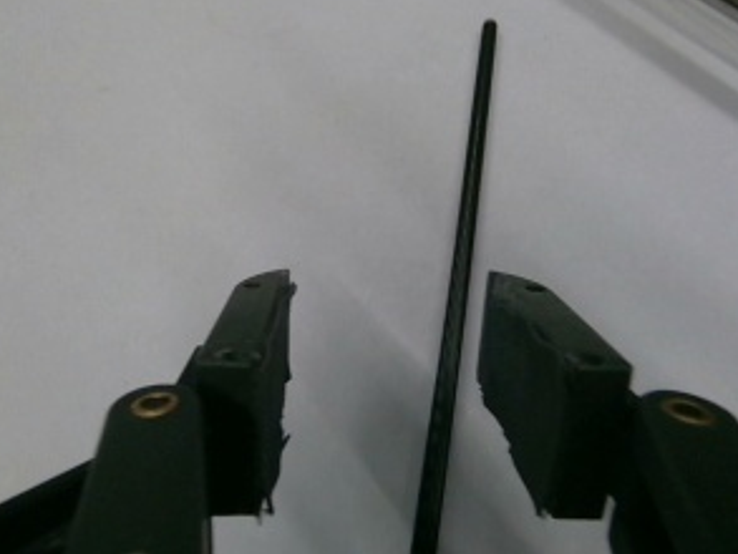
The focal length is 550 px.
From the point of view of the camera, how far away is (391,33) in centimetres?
16.7

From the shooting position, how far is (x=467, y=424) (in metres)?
0.124

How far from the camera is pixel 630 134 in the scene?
0.501 feet

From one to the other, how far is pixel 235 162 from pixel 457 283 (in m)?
0.069

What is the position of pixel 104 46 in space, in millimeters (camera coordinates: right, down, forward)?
(-83, -73, 166)

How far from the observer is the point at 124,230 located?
0.142 meters

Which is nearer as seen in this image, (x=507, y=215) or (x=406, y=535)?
(x=406, y=535)

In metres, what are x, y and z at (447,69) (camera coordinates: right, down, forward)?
(0.023, -0.061, 0.161)

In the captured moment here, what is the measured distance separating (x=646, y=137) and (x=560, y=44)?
1.51 inches

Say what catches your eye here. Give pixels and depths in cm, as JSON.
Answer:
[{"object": "chopstick", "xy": [467, 197], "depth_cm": 14.5}]

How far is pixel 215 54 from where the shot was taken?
0.164 meters

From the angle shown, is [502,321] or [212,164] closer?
[502,321]

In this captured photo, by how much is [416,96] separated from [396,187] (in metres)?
0.031

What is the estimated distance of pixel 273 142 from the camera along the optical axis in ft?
0.499

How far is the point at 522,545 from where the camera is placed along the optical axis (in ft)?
0.377

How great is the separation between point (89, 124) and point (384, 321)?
104 millimetres

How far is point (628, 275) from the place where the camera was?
13.7cm

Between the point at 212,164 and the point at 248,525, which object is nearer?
the point at 248,525
